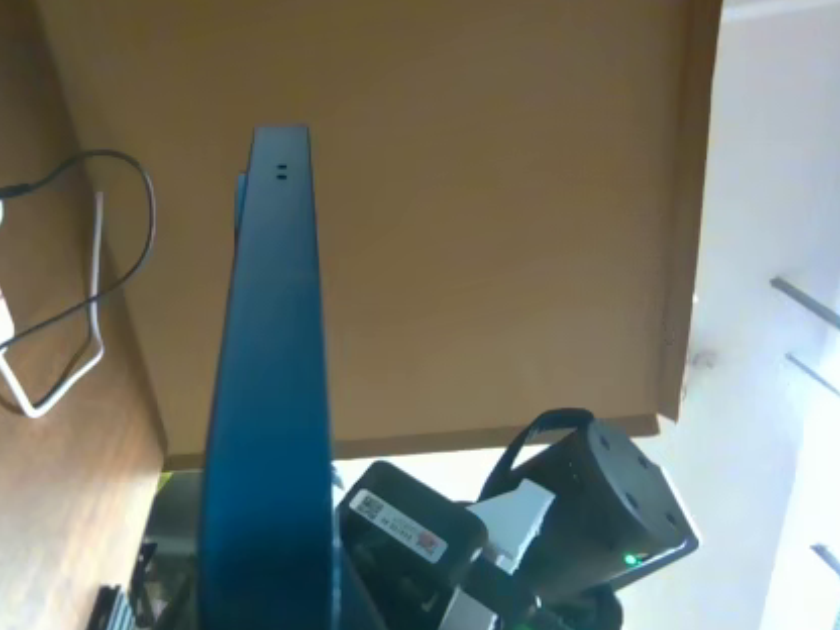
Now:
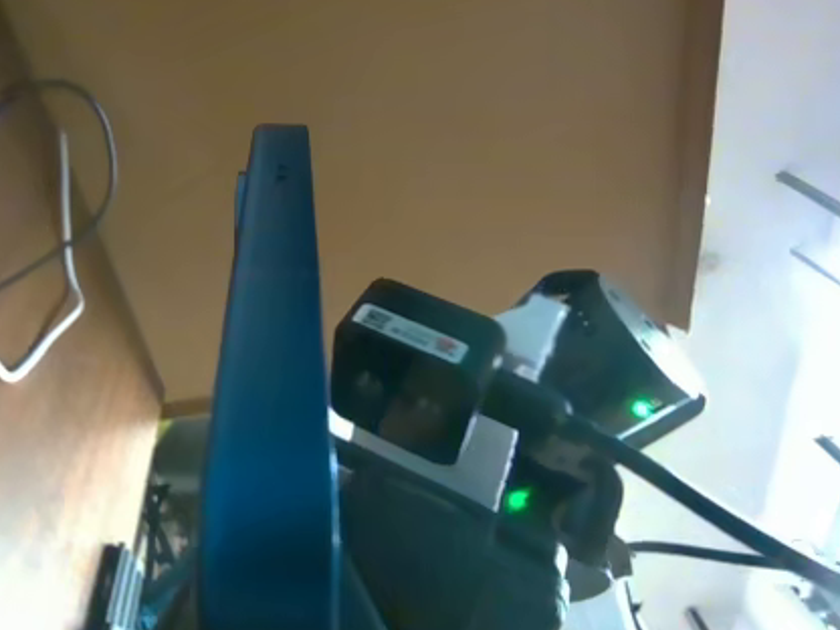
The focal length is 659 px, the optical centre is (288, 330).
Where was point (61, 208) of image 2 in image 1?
[92, 263]
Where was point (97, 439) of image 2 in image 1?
[104, 481]
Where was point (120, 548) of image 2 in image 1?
[115, 590]
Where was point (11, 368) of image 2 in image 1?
[35, 404]
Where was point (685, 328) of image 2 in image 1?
[674, 418]
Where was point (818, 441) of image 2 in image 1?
[815, 548]
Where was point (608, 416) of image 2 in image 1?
moved
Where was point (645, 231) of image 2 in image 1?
[636, 323]
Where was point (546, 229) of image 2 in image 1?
[543, 314]
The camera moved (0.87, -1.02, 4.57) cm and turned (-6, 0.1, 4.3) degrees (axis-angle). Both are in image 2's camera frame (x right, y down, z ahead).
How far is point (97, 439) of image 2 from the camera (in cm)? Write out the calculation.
Same point in image 1: (104, 481)
Lens distortion: small
Corrected for the turn = (104, 481) rotated by (6, -0.1, -4.3) degrees = (115, 423)
Shift in x = 115 - 97 = 18 px
Pixels from centre = 115 - 288 = -173 px
Depth = (focal length * move right - pixels from centre * move ahead) / shift = (659 * 0.87 - (-173) * 4.57) / 18 = (573.33 - (-790.61)) / 18 = 1363.94 / 18 = 75.8 cm
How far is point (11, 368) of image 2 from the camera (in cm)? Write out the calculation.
Same point in image 1: (35, 404)
Lens distortion: small
Corrected for the turn = (35, 404) rotated by (6, -0.1, -4.3) degrees = (39, 353)
Shift in x = 39 - 11 = 28 px
Pixels from centre = 39 - 288 = -249 px
Depth = (focal length * move right - pixels from centre * move ahead) / shift = (659 * 0.87 - (-249) * 4.57) / 28 = (573.33 - (-1137.93)) / 28 = 1711.26 / 28 = 61.1 cm
